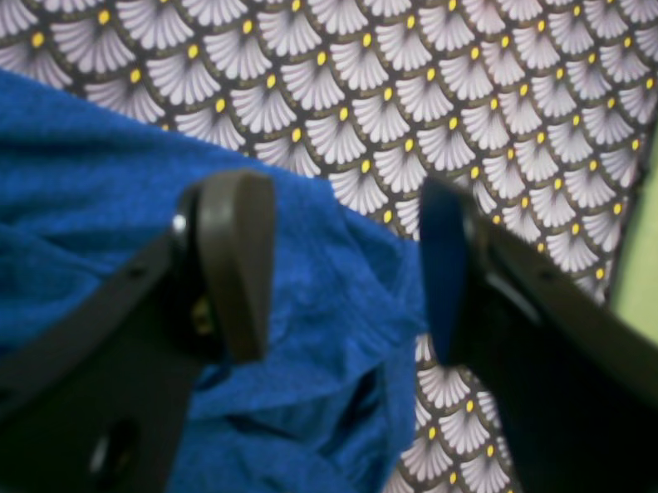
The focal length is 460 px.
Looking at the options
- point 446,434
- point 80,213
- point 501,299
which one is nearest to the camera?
point 501,299

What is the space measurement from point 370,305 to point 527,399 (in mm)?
130

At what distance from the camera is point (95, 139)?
193mm

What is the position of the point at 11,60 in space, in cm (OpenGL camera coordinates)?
(-13.0, 7.6, -18.9)

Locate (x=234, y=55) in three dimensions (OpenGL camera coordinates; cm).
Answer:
(-4.3, 8.8, -21.0)

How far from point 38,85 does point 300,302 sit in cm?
14.2

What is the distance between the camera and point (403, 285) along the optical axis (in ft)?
0.685

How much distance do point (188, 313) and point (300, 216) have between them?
12.0 cm

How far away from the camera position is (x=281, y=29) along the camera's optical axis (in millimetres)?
214

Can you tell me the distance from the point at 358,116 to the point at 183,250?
158mm

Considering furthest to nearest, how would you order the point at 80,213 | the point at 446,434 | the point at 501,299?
the point at 446,434 > the point at 80,213 > the point at 501,299

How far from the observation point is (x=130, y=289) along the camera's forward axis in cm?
8.2

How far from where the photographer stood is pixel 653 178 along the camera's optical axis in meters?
0.267

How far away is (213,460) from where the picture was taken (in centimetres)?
20.3

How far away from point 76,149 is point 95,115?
0.016m

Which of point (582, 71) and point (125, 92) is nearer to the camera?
point (125, 92)

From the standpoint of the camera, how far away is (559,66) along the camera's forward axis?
0.256 m

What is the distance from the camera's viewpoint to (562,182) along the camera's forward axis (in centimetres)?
25.8

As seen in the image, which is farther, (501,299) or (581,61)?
(581,61)

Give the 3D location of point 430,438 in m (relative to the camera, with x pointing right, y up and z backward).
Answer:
(0.055, -0.103, -0.243)

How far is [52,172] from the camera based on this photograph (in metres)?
0.191

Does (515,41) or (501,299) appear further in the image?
(515,41)

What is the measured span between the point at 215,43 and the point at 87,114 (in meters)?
0.064
